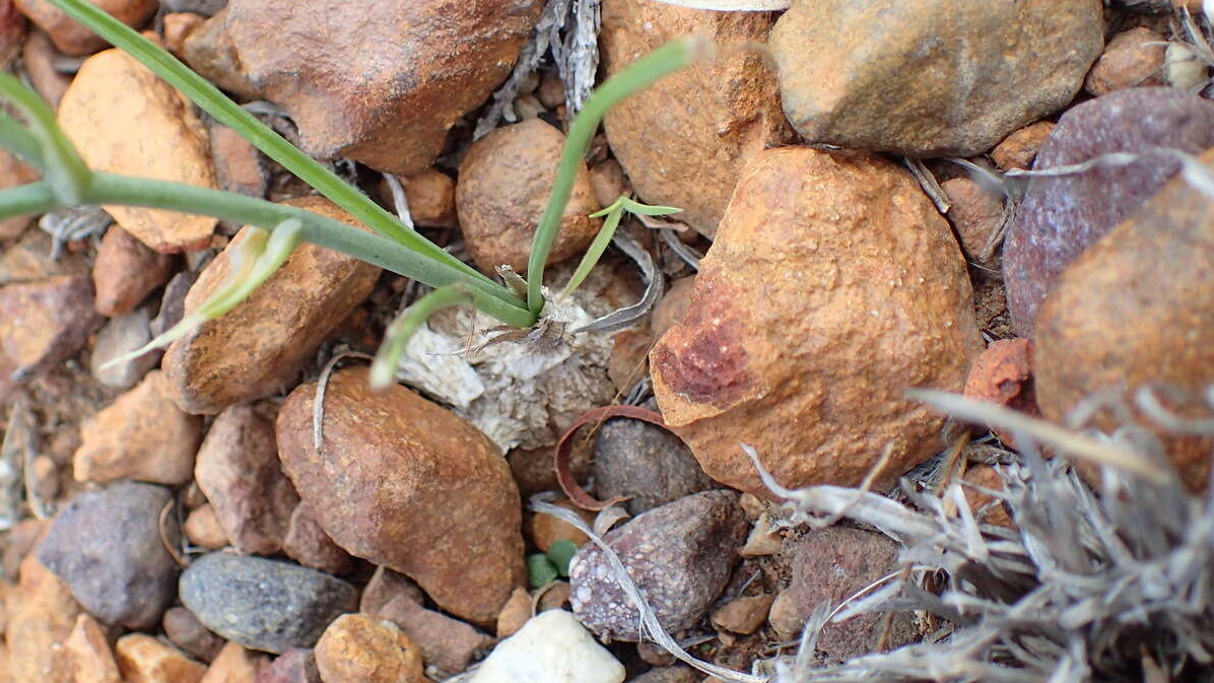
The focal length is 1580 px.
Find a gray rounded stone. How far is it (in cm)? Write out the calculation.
Pixel: (1101, 187)
Edges: (1002, 281), (1188, 93)
Apparent span = √((1188 - 1002)² + (281 - 93)²) = 264 px
True span ≈ 2.9 cm
Depth = focal length · true span / apparent span = 1580 · 2.9 / 264 = 17.4 cm
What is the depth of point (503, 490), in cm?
20.6
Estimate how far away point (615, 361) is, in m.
0.21
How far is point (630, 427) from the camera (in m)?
0.20
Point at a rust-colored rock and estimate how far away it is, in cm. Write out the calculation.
Pixel: (819, 324)
Edges: (748, 488), (890, 162)
Apparent span = √((890 - 748)² + (488 - 162)²) = 356 px
True span ≈ 4.1 cm
Depth = focal length · true span / apparent span = 1580 · 4.1 / 356 = 18.2 cm
